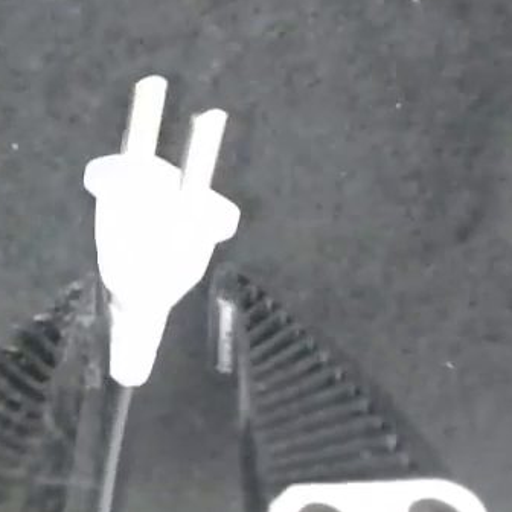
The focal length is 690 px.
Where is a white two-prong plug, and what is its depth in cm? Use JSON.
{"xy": [153, 224], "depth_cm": 11.0}
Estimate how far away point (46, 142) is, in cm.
11.2
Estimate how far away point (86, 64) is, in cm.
10.9
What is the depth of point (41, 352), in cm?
10.4
